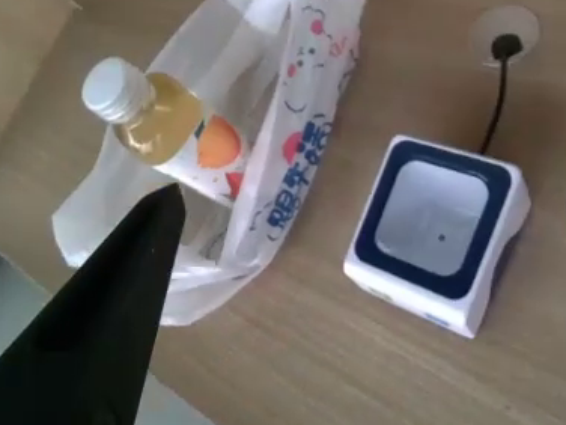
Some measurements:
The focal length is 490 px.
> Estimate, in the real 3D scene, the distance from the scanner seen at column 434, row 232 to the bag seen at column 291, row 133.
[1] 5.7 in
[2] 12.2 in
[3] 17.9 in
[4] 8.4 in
1
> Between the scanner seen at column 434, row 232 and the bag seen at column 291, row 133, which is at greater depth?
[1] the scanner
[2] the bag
2
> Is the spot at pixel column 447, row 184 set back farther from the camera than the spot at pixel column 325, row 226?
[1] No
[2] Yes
1
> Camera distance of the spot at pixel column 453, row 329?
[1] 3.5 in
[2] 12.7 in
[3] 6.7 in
2
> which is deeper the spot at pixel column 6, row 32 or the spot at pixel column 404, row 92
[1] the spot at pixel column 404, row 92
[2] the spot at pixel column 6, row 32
2
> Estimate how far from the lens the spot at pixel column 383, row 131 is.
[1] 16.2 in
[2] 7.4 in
1
